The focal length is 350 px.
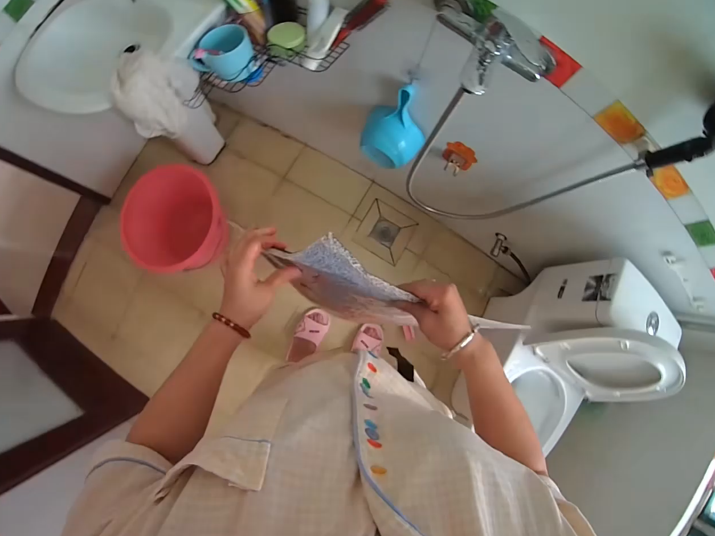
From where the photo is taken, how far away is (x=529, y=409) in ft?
4.725

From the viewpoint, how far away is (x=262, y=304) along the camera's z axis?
414 millimetres

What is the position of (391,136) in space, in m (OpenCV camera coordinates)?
(0.092, -0.328, 0.832)

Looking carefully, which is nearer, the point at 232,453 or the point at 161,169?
the point at 232,453

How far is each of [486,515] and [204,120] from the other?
1387mm

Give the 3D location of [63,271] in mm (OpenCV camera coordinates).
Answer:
(-1458, -10, 1293)

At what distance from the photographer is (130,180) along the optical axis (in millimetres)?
1320

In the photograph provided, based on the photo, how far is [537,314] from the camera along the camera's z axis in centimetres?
94.0

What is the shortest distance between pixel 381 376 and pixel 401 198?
109.6 cm

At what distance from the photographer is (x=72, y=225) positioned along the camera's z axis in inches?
50.31

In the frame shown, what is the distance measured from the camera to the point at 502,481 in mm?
210

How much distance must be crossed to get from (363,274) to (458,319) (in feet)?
0.427

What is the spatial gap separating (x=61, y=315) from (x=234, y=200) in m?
1.103

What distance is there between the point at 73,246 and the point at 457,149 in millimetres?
1708

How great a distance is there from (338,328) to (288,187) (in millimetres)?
603

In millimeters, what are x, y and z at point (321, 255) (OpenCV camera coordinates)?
(-38, -13, 365)

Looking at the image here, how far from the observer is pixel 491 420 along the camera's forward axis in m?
0.373

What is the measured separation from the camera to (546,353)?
2.896 feet

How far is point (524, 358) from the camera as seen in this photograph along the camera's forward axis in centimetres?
94.2
